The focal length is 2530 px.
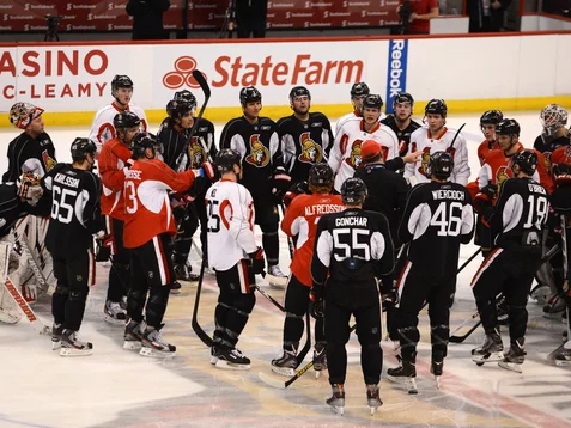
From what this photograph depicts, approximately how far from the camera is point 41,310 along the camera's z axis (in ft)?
62.3

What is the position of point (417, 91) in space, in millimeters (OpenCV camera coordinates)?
(1835, -1709, 35206)

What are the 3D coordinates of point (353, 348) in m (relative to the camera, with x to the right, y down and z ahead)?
(0.47, 0.93, 17.47)

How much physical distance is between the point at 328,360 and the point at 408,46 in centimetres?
2053

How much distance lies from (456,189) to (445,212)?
158 millimetres

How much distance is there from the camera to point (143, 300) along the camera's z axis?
56.0ft

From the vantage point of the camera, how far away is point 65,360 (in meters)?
16.7

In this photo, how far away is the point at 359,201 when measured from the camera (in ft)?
46.8

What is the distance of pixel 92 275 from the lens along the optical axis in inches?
672

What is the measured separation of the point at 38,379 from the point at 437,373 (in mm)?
2504

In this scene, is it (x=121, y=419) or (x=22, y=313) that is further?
(x=22, y=313)

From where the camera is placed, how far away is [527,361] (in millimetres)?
17165

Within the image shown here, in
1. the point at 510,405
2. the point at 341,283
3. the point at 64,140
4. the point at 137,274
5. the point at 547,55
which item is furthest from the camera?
the point at 547,55

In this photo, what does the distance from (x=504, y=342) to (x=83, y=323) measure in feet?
10.1

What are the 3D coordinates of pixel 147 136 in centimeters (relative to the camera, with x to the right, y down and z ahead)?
(-91, -51, 1667)

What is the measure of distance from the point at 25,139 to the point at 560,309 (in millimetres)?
4265

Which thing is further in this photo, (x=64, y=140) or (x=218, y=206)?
(x=64, y=140)

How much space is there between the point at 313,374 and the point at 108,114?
471 cm

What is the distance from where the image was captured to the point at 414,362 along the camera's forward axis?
15831 mm

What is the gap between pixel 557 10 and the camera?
1778 inches

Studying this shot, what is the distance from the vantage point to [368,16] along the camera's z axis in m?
42.1

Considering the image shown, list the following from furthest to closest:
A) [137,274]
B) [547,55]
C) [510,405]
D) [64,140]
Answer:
[547,55] → [64,140] → [137,274] → [510,405]
